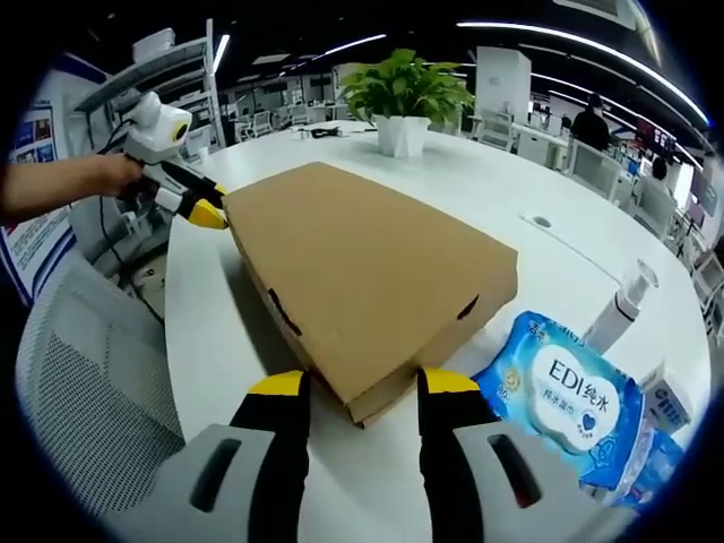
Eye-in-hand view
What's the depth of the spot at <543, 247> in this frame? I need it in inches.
11.9in.
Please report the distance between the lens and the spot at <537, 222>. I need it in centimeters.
36.1cm.
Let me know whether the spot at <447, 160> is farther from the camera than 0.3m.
Yes.
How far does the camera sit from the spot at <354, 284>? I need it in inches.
5.2in.
